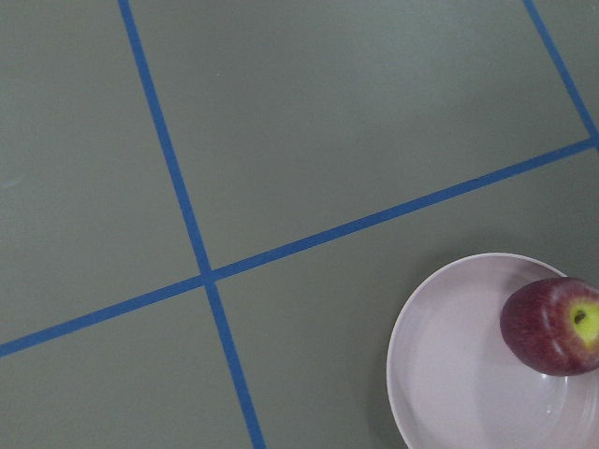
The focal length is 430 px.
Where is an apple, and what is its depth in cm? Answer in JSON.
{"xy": [549, 318], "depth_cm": 33.2}
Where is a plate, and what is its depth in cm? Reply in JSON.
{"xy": [462, 393], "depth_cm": 37.3}
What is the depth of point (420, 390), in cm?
37.1
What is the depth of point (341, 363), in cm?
38.1
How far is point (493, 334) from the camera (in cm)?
38.4
